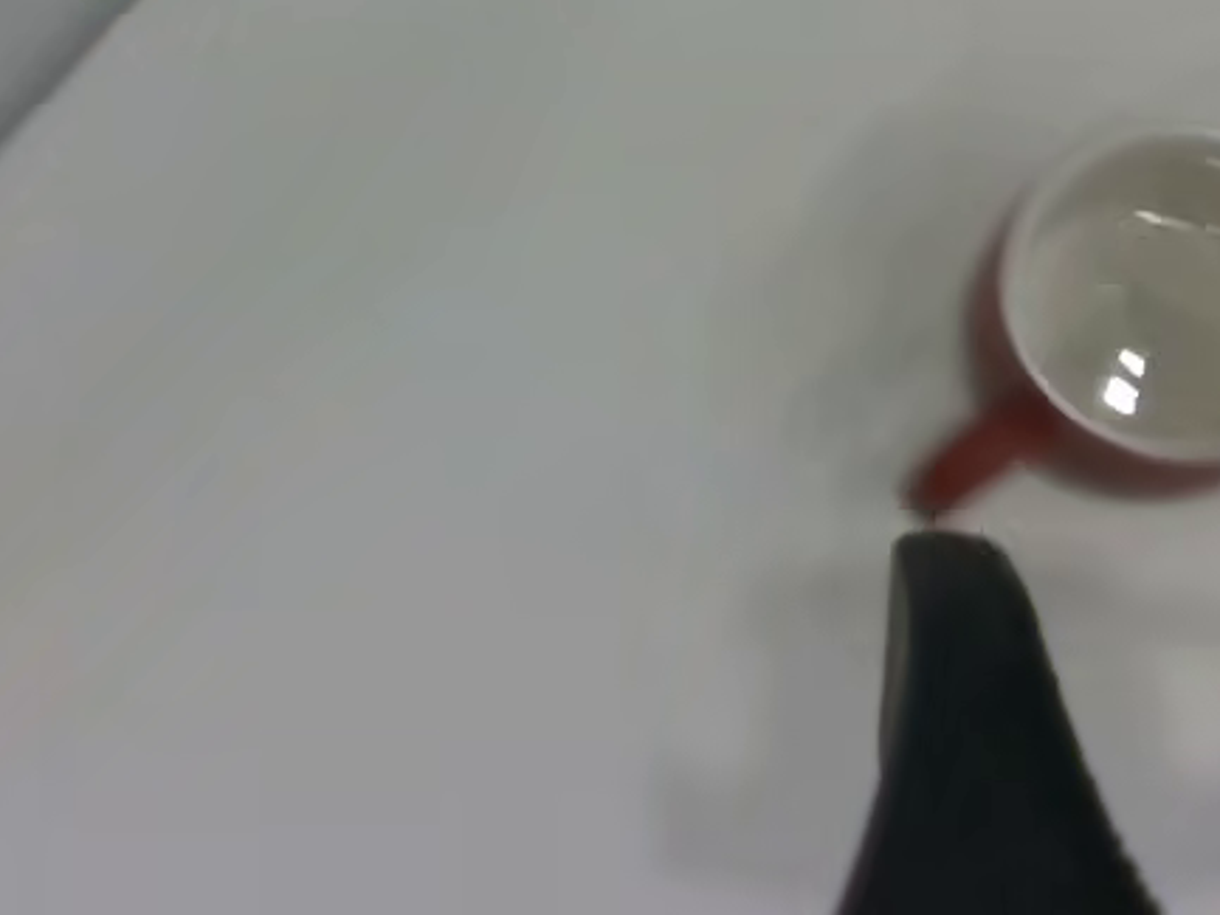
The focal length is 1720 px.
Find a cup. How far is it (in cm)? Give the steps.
Location: (1167, 302)
Endpoints: (1102, 141), (1139, 491)
Size in the image = √((1139 − 1102)² + (491 − 141)²) = 352 px
True size ≈ 9.9 cm
Distance = focal length × true size ÷ size in the image = 1720 × 9.9 ÷ 352 = 48.4 cm
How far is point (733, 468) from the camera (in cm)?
51.4
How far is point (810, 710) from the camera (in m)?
0.496
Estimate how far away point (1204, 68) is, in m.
0.515
